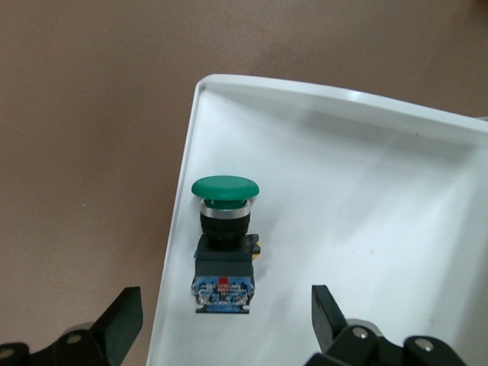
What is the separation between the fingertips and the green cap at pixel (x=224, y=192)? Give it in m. Roughly 0.056 m
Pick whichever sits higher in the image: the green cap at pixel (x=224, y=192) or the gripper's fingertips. The green cap at pixel (x=224, y=192)
